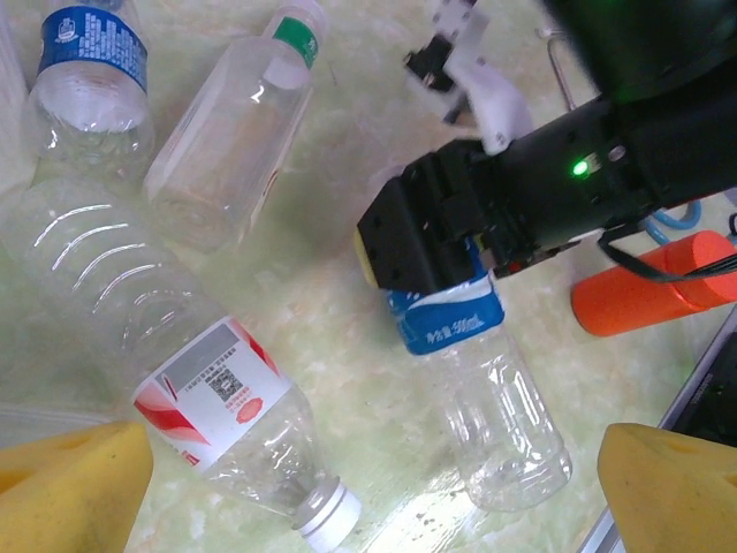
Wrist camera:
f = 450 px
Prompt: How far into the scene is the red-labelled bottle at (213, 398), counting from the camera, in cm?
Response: 20.5 centimeters

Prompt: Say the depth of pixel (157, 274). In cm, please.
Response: 22.4 centimeters

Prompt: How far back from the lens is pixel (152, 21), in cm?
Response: 33.6 centimeters

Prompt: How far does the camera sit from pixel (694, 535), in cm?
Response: 6.7 centimeters

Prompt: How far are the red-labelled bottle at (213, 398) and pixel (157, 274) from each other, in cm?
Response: 6.9 centimeters

